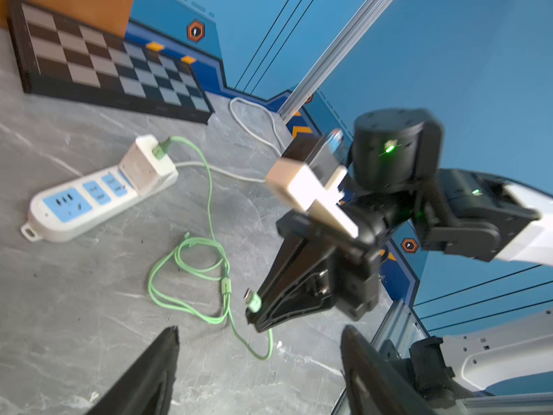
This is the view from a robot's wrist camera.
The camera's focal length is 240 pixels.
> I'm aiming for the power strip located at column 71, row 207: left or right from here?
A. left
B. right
A
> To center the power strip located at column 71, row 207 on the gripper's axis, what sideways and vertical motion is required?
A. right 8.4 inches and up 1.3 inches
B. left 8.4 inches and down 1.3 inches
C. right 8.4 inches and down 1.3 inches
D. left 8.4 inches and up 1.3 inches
B
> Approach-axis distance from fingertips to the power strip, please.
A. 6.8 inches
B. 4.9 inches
A
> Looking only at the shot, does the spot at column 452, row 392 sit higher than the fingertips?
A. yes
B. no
B
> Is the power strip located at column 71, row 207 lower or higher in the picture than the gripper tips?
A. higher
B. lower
A
